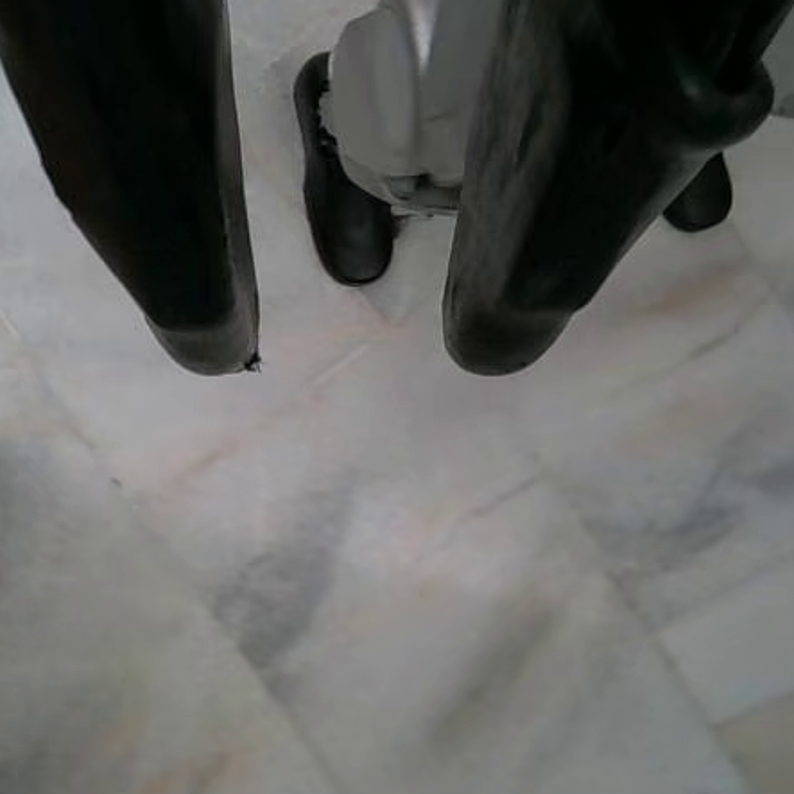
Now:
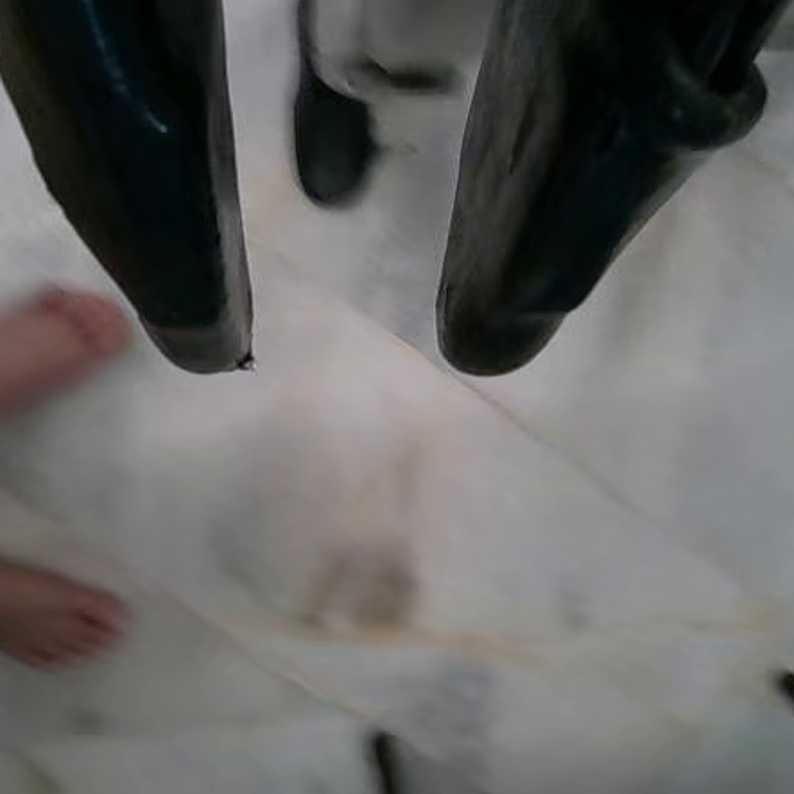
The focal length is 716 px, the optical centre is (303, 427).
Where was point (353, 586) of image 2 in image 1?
out of view
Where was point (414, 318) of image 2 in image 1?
[261, 641]
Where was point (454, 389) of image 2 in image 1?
[275, 721]
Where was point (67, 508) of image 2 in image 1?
out of view
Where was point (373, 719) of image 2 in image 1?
out of view
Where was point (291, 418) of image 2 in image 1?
[107, 694]
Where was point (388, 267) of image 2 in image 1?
[252, 586]
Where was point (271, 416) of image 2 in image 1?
[89, 685]
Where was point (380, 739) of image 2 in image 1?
out of view
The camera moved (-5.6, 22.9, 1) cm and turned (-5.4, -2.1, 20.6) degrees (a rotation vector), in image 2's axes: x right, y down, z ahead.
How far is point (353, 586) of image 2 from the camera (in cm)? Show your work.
Match in image 1: out of view, so can't triangulate
Estimated depth ≈ 67.4 cm
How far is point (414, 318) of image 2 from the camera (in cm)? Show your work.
Match in image 1: (261, 641)
Lens distortion: small
Without the rotation = (261, 641) rotated by (5.4, 2.1, -20.6) degrees = (352, 567)
Parallax in y = 567 − 318 = 249 px
Pixels from centre = 567 − 427 = 140 px
Depth = (focal length × move down − pixels from centre × move ahead) / parallax = (716 × 22.9 − 140 × 1) / 249 = (16396.4 − 140) / 249 = 16256.4 / 249 = 65.3 cm
